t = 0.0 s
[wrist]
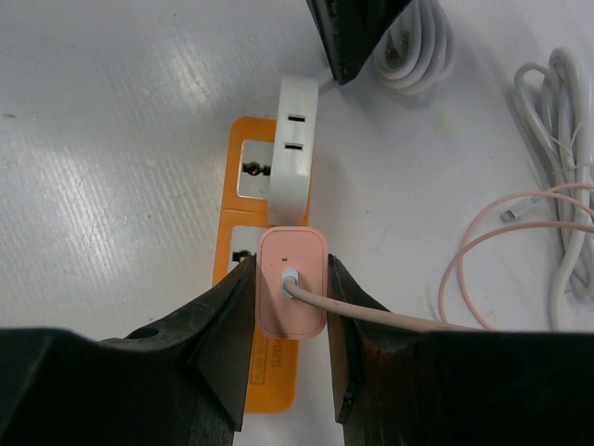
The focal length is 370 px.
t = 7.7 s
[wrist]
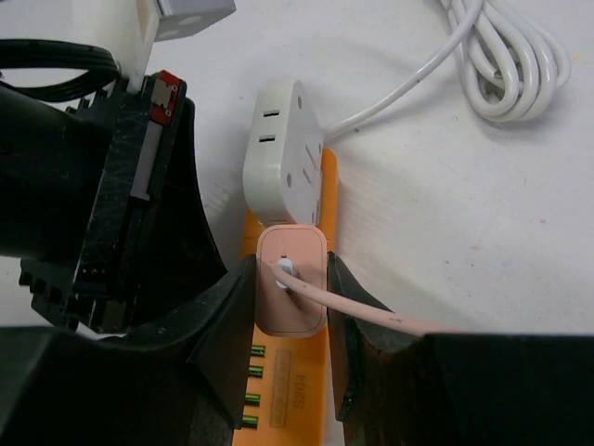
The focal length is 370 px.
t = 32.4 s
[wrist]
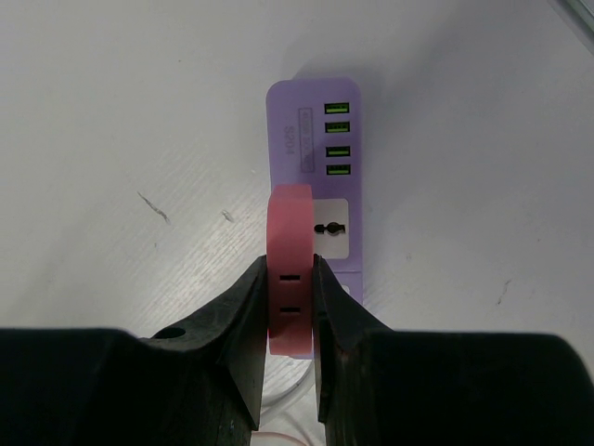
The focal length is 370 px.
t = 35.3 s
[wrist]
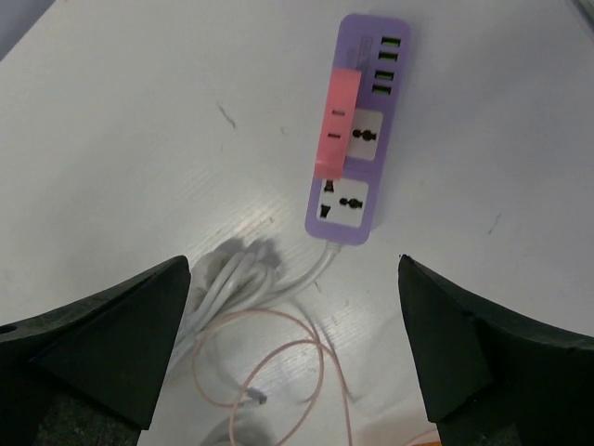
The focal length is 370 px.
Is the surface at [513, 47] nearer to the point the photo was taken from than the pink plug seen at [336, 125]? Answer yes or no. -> No.
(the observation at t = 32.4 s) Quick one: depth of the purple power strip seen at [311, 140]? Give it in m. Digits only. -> 0.190
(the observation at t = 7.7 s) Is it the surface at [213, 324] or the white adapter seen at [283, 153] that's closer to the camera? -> surface at [213, 324]
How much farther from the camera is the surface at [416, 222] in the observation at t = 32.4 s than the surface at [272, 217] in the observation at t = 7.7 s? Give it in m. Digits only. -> 0.078
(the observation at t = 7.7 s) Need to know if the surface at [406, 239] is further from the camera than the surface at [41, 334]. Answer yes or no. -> Yes.
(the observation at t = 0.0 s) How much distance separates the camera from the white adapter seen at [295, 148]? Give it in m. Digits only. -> 0.161
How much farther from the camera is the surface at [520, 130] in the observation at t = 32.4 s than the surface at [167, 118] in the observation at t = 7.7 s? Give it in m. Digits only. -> 0.070
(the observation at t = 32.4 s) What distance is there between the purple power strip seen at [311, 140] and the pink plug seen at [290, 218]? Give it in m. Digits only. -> 0.071
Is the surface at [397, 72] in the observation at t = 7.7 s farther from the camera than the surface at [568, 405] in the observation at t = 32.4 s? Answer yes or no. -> Yes.
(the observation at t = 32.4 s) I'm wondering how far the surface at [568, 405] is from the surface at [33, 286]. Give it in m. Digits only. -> 0.310
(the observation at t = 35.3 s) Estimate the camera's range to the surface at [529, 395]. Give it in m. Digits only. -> 0.060
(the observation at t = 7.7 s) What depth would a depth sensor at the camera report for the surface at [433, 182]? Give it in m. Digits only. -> 0.211
